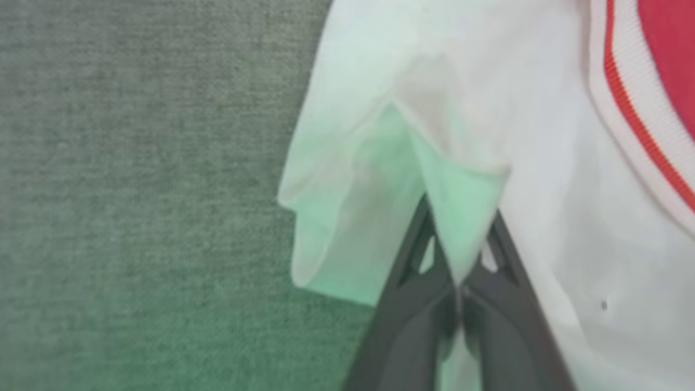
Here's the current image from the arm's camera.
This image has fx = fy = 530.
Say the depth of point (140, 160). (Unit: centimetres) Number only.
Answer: 11.5
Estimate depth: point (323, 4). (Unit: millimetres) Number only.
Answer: 114
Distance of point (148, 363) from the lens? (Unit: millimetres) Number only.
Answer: 116
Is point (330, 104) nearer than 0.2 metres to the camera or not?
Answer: yes
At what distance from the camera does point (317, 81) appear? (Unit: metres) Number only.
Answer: 0.112
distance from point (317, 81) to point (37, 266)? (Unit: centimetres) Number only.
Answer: 6.2
